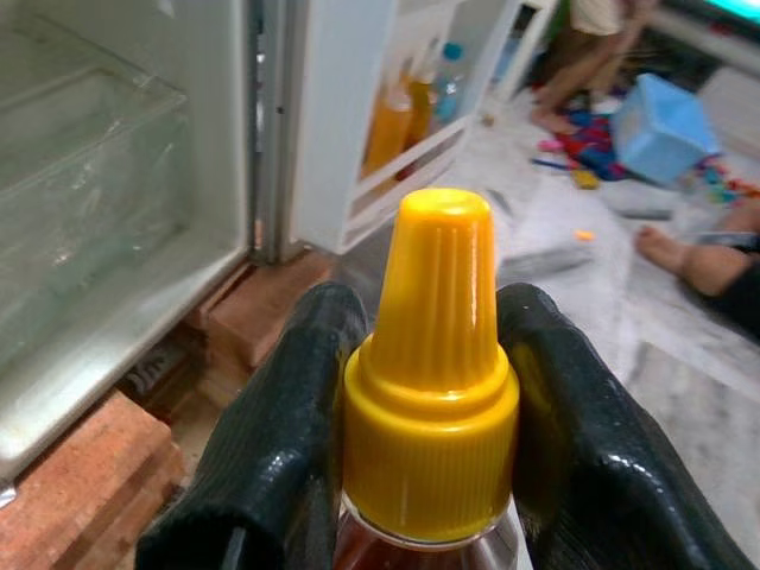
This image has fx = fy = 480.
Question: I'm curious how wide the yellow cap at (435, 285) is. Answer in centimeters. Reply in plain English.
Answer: To grasp the yellow cap at (435, 285), the gripper must open about 2.5 centimeters.

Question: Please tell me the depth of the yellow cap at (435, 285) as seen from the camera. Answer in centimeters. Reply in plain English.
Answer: From the lens, the yellow cap at (435, 285) is about 6.4 centimeters away.

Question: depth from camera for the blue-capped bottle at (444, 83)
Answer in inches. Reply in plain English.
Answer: The range from the camera to the blue-capped bottle at (444, 83) is 28.5 inches.

